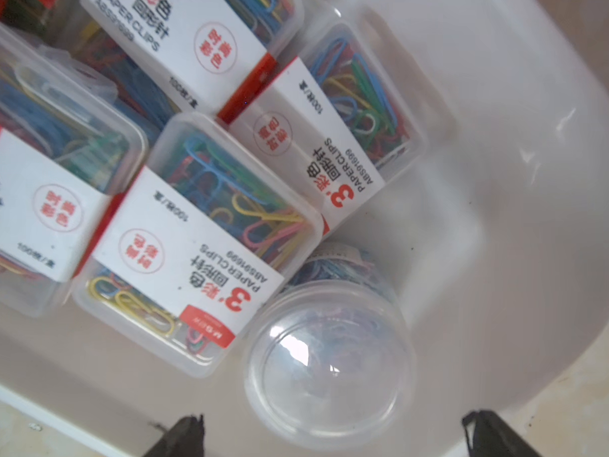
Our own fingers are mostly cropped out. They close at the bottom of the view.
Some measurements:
Lateral offset, tool tip to the paper clips near (21, 163) in meters? No need to be exact.
0.09 metres left

Determine the axial distance between the fingertips and the paper clips near (21, 163). Answer in meters. No need to be exact.
about 0.03 metres

Where does the paper clips near (21, 163) lie vertically with respect to the gripper's line of approach, according to the wrist camera in meters? No need to be exact.
0.07 metres up

